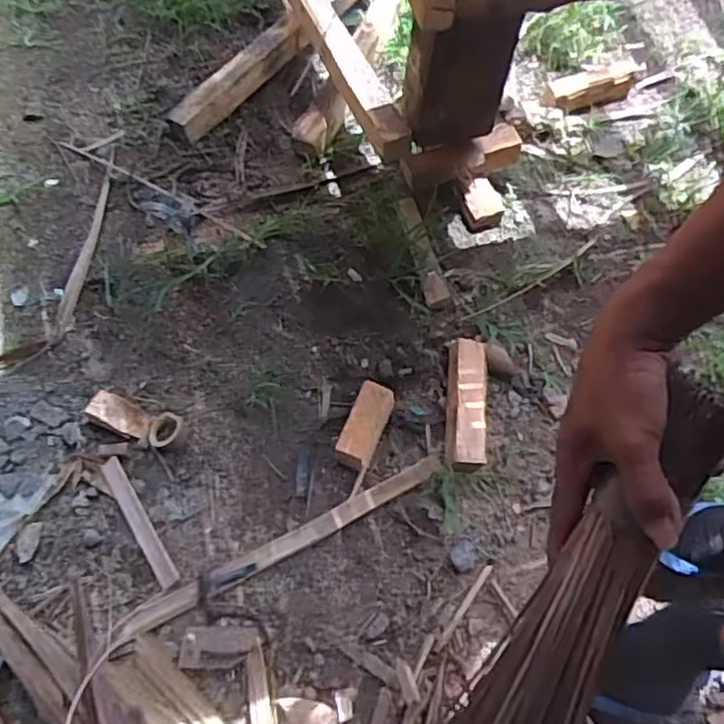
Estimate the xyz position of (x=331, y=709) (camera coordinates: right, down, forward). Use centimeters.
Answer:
(-3.3, 38.1, 72.1)

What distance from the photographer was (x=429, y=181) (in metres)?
1.140

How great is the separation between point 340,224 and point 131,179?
37.8cm

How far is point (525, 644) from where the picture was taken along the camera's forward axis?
1.347 ft

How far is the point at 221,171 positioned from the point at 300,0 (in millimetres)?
349

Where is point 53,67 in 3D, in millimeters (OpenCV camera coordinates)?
(-604, -577, 1287)

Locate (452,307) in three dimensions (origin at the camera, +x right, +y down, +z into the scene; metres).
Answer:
(0.136, -0.082, 0.991)

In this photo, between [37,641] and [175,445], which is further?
[175,445]

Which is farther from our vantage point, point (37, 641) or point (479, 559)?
point (479, 559)

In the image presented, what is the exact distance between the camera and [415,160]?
1.104 meters

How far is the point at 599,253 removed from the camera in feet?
3.574

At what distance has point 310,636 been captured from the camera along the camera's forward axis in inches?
30.59

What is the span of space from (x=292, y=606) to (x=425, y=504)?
0.207 metres

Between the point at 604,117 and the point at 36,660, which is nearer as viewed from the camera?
the point at 36,660

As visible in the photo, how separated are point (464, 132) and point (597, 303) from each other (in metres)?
0.352

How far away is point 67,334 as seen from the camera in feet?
3.209

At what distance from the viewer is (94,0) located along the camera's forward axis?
4.461ft

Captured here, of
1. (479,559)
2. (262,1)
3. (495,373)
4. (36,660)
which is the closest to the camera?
(36,660)

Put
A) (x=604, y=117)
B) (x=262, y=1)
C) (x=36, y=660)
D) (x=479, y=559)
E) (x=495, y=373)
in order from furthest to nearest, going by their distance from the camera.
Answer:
(x=262, y=1)
(x=604, y=117)
(x=495, y=373)
(x=479, y=559)
(x=36, y=660)

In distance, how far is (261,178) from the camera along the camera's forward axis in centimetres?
117.2

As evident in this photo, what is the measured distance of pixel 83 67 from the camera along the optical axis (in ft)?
4.231

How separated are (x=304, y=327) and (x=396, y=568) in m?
0.383

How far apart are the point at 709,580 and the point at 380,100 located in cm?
84.2
